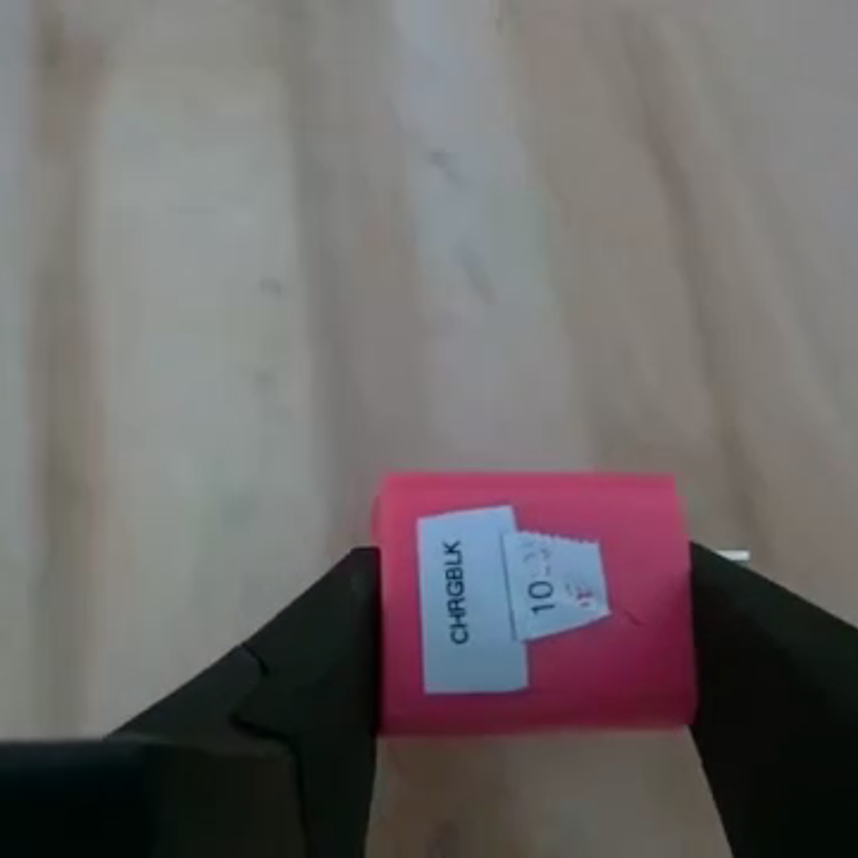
- Hey, how wide's the red charger block at pixel 527,601? Round it.
- 4 cm
- please estimate depth for the red charger block at pixel 527,601
Round it.
- 9 cm
